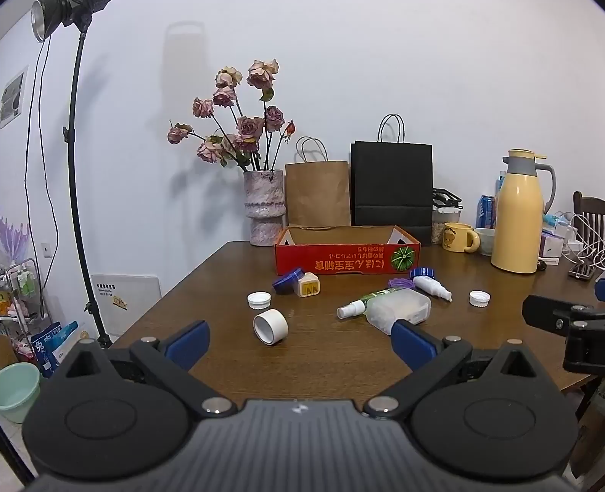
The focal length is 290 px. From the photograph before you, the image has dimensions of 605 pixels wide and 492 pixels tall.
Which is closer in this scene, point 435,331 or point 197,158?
point 435,331

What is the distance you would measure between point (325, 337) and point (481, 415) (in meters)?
0.350

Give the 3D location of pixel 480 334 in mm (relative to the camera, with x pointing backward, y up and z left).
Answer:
(-353, -131, -267)

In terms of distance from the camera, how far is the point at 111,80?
879mm

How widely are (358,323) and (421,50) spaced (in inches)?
38.87

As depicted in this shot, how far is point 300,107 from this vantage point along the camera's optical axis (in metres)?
0.894

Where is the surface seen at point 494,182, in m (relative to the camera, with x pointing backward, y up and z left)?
(-0.902, 0.249, -0.746)

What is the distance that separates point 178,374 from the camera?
0.225ft

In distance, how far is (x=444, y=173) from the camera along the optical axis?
0.915m

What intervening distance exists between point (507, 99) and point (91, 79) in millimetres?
1815

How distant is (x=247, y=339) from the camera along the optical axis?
38.6 centimetres

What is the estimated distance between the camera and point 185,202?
100.2 centimetres

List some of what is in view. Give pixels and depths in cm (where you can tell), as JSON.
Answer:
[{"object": "wooden table", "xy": [227, 287], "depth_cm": 57.6}, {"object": "white tape ring", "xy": [269, 326]}, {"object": "white cap", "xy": [259, 300], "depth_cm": 47.5}]

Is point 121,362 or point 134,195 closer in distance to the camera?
point 121,362

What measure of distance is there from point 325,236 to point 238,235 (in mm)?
350

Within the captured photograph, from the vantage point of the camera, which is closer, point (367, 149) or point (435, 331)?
point (435, 331)

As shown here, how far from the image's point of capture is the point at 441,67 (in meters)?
0.811

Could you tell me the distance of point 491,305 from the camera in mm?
432
